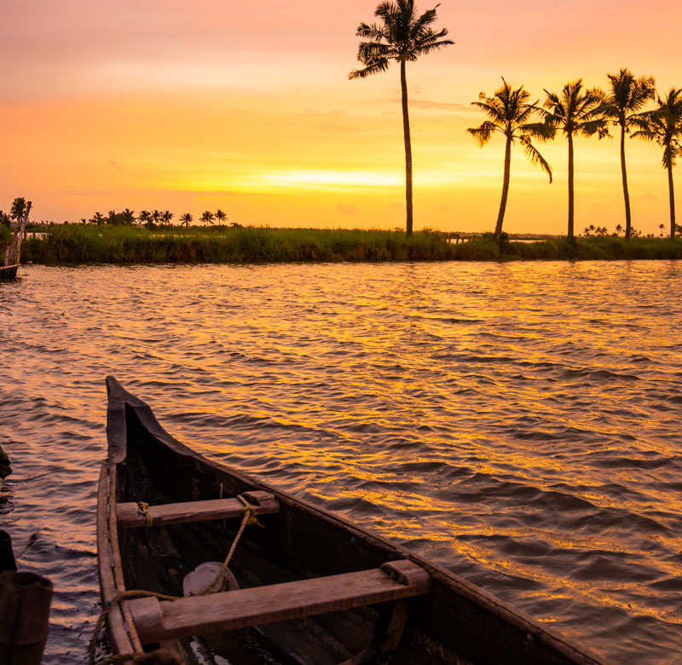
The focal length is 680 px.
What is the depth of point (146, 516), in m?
4.293
